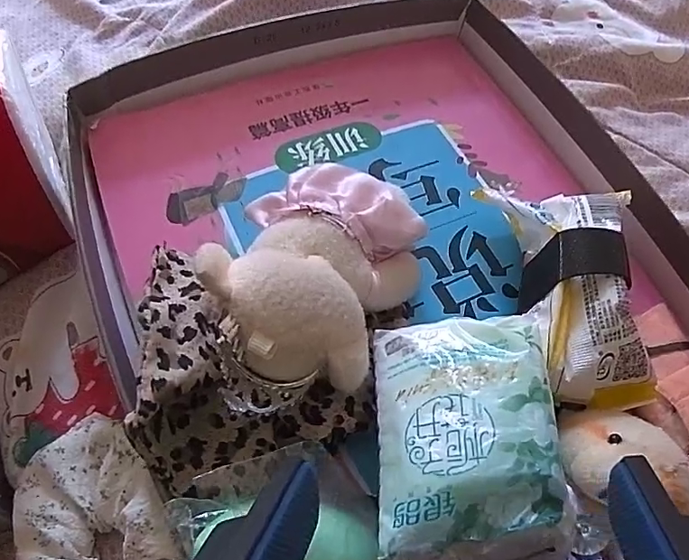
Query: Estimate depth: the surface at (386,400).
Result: 6.4 inches
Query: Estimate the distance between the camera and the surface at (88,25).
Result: 12.2 inches
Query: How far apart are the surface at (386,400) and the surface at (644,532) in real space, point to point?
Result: 3.6 inches
